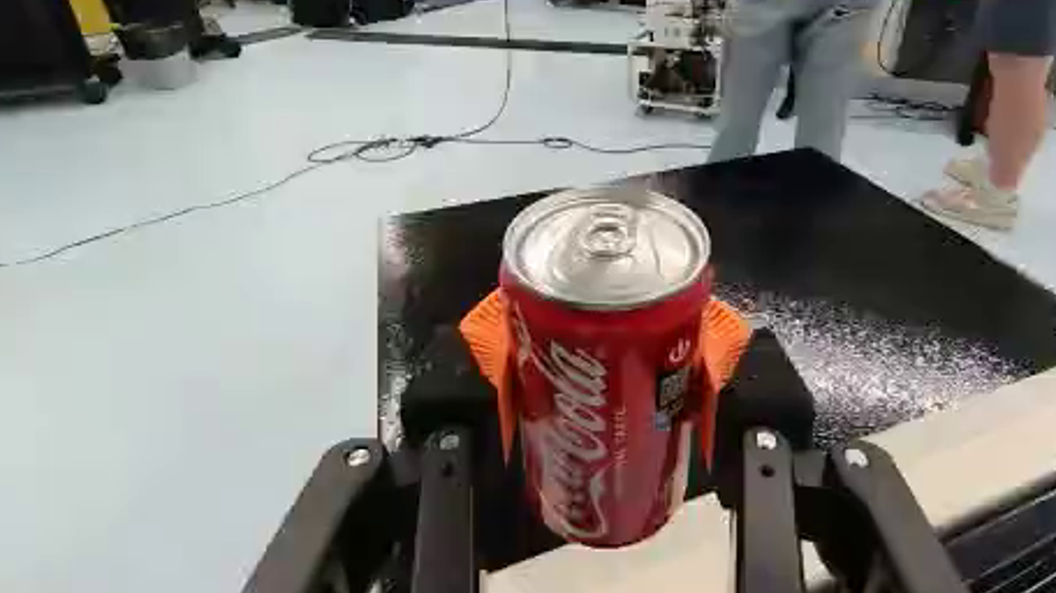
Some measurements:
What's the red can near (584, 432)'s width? About 4.9 centimetres.
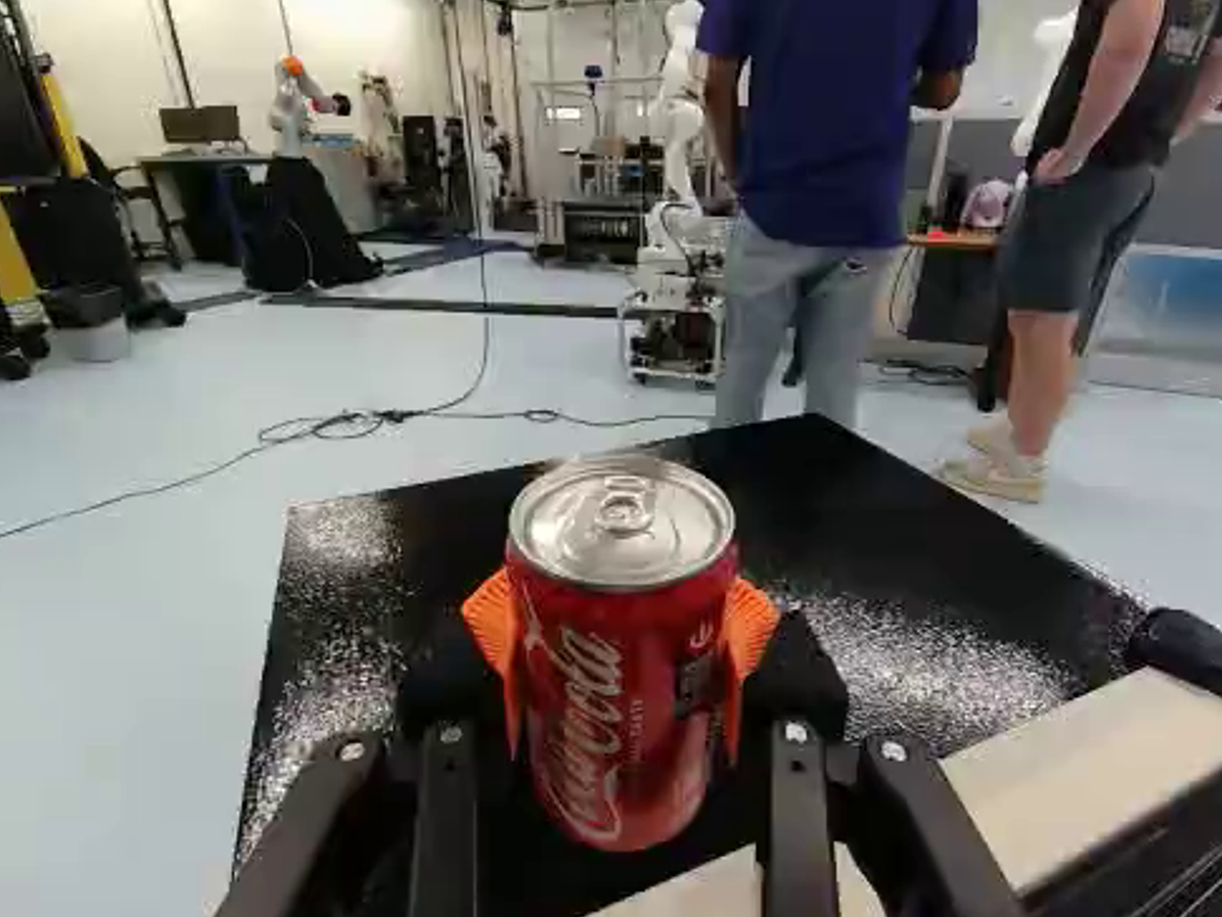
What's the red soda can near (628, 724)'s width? About 4.9 centimetres.
